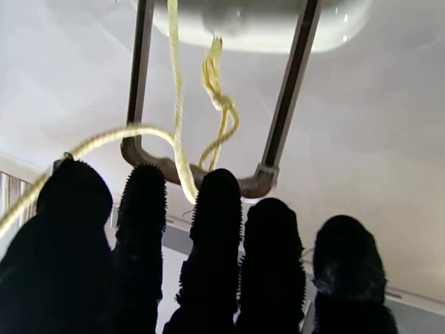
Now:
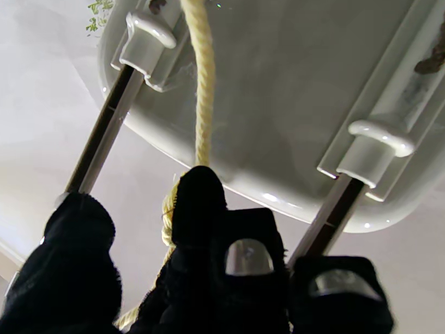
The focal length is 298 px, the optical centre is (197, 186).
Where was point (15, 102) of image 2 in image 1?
[69, 77]
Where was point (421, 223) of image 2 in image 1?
out of view
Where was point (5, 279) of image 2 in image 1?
hidden
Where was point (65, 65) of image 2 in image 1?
[96, 29]
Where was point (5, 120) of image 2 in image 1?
[66, 94]
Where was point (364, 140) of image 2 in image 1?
out of view
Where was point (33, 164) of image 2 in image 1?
[98, 122]
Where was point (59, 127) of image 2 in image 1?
[108, 84]
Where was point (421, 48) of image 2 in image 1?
out of view
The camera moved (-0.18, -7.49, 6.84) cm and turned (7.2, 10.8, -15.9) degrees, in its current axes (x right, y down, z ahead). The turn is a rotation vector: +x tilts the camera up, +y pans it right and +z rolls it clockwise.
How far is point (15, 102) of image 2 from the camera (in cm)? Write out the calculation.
Match in image 1: (69, 77)
Lens distortion: small
Without the rotation = (69, 77) rotated by (-7.2, -10.8, 15.9) degrees = (38, 70)
Shift in y = 70 - 102 = -32 px
Pixels from centre = 70 - 186 = -116 px
Depth = (focal length * move down - pixels from centre * move ahead) / shift = (298 * (-7.49) - (-116) * 6.84) / (-32) = (-2232.02 - (-793.44)) / (-32) = -1438.58 / (-32) = 45.0 cm
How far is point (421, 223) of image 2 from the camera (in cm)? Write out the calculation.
Match in image 1: out of view, so can't triangulate
Depth by eye ≈ 33.6 cm
